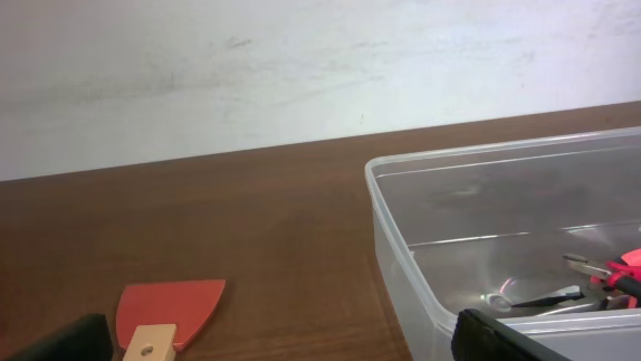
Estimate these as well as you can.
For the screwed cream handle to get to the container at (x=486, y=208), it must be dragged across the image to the right.
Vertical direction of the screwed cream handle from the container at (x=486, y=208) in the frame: down
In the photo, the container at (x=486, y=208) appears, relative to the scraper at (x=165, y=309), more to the right.
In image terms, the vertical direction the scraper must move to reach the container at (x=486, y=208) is up.
